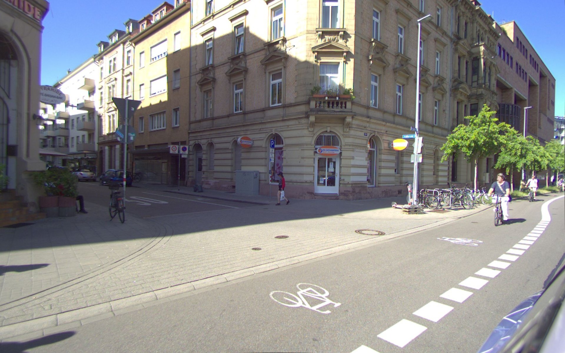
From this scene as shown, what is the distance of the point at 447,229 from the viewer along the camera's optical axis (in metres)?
8.54

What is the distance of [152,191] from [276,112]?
1048 cm

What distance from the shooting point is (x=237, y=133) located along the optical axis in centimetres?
1994

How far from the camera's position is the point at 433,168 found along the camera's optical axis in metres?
22.6

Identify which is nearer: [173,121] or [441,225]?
[441,225]

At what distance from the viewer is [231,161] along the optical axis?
67.2 feet

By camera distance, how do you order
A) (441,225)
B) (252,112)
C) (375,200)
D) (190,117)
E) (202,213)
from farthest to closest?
(190,117)
(252,112)
(375,200)
(202,213)
(441,225)

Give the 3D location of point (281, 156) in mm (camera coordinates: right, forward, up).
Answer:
(147, 18080, 980)

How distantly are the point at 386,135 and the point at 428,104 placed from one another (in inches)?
258

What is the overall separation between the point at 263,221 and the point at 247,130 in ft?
36.5

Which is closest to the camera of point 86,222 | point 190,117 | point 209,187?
point 86,222

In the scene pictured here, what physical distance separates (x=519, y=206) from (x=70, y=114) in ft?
187

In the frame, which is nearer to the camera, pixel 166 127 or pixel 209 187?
pixel 209 187

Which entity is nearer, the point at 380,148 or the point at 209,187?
the point at 380,148

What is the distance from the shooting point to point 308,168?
53.3ft

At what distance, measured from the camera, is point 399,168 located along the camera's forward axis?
2017 centimetres

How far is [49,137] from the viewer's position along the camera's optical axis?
2087 inches

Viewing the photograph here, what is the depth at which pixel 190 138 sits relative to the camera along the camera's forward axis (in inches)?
934

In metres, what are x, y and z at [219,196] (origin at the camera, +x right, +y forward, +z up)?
(-3.55, 17.69, -1.36)

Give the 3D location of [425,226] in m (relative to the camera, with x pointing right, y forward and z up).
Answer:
(4.40, 8.73, -1.55)

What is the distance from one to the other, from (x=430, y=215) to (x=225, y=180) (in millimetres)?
13656

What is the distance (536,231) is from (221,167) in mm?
17309

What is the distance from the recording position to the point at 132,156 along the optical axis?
3102 cm
